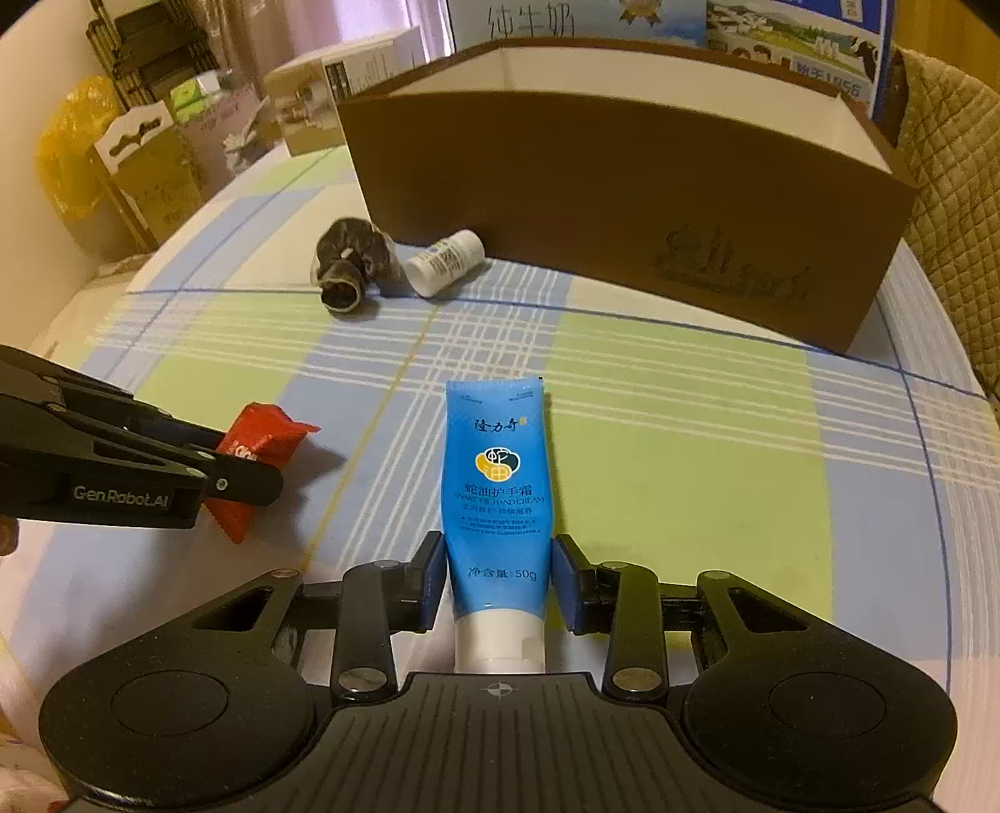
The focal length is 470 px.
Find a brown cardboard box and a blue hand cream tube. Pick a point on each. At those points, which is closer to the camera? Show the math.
Brown cardboard box: pixel (706, 179), depth ≈ 20.0 cm
Blue hand cream tube: pixel (494, 481), depth ≈ 14.8 cm
Depths: 14.8 < 20.0
Closer: blue hand cream tube
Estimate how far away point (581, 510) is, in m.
0.208
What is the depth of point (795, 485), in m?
0.197
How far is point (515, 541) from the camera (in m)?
0.135
